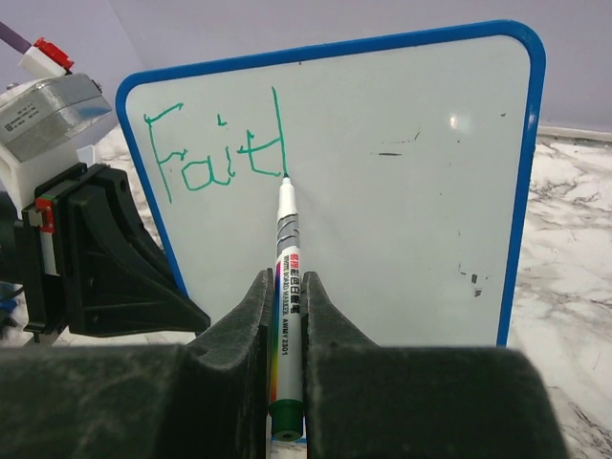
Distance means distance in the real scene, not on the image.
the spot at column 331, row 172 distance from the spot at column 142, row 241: 13.8 centimetres
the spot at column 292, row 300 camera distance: 12.4 centimetres
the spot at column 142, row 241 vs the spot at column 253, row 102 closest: the spot at column 253, row 102
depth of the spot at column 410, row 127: 17.8 centimetres
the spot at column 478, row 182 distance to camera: 18.4 centimetres
